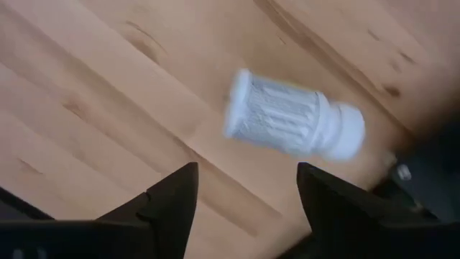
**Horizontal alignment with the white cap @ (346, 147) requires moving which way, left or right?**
Right

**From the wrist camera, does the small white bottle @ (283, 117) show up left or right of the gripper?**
Right

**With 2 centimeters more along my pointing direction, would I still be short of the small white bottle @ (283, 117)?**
Yep

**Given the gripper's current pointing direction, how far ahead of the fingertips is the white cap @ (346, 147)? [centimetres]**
5.1 centimeters

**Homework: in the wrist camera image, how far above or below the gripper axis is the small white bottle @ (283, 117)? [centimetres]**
Up by 1.1 centimeters

